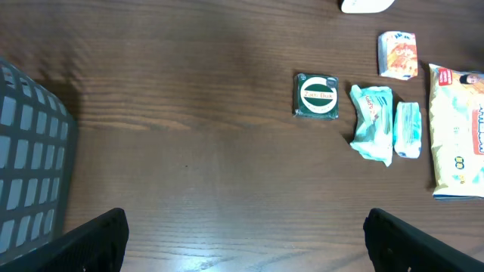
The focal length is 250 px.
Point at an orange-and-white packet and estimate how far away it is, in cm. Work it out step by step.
Position in the image: (397, 42)
Edge pixels: (398, 32), (398, 78)
Apparent size = 78 - 32 = 46 px
Real size: about 7.8 cm
Depth = focal length * real size / apparent size = 250 * 7.8 / 46 = 42.4 cm
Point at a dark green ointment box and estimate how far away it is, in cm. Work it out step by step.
Position in the image: (314, 86)
Edge pixels: (294, 95), (337, 97)
Apparent size = sqrt((337 - 294)^2 + (97 - 95)^2) = 43 px
Real size: about 6.5 cm
Depth = focal length * real size / apparent size = 250 * 6.5 / 43 = 37.8 cm
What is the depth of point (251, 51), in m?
0.396
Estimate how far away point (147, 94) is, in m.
0.369
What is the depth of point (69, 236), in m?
0.069
